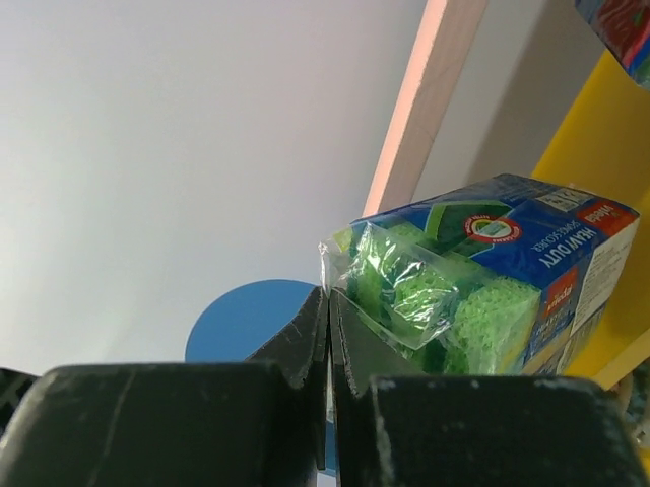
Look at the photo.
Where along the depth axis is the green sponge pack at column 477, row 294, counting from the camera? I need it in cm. Depth: 11.5 cm.
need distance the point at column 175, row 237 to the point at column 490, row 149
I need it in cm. Somewhere around 40.6 cm.
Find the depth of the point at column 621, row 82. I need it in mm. Roughly 253 mm from the viewpoint.
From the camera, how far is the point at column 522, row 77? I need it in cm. Estimated at 35.3 cm.
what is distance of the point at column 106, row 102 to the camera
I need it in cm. Roughly 42.3 cm.
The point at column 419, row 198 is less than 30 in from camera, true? Yes.
